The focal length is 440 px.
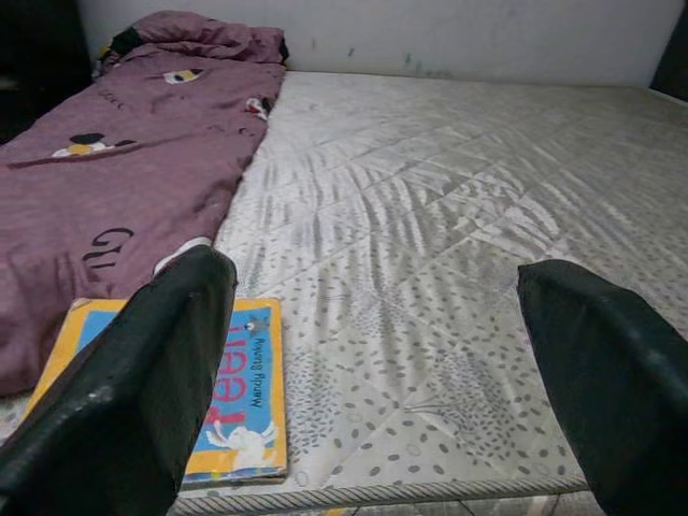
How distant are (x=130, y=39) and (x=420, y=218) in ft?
3.72

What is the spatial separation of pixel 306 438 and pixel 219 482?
7.0 centimetres

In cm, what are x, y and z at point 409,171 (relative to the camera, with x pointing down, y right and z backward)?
(-14.7, 11.7, -78.8)

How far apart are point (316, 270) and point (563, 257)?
33.0cm

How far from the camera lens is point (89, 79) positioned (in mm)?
1341

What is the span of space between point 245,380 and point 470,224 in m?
0.41

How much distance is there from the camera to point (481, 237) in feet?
2.00

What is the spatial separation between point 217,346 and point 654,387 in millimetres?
74

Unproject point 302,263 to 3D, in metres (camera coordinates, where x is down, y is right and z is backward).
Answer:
(0.014, -0.051, -0.533)

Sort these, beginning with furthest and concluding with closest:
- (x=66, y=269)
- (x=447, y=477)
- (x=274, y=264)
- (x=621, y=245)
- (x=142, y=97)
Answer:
(x=142, y=97)
(x=621, y=245)
(x=274, y=264)
(x=66, y=269)
(x=447, y=477)

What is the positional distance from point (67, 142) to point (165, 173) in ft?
0.83

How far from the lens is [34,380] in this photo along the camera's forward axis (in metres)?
0.36

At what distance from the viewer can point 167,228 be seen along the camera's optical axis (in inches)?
20.62

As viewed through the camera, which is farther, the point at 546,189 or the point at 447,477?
the point at 546,189

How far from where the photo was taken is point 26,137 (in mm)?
792

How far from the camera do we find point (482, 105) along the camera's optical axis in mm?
1219

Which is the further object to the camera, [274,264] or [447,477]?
[274,264]

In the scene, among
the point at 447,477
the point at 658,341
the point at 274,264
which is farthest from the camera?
the point at 274,264

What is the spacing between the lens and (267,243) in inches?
22.33

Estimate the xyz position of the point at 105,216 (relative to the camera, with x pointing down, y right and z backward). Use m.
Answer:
(-0.047, -0.307, -0.559)

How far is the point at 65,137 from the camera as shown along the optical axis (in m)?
0.80

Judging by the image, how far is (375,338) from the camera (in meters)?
0.43

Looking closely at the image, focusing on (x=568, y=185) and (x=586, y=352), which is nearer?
(x=586, y=352)
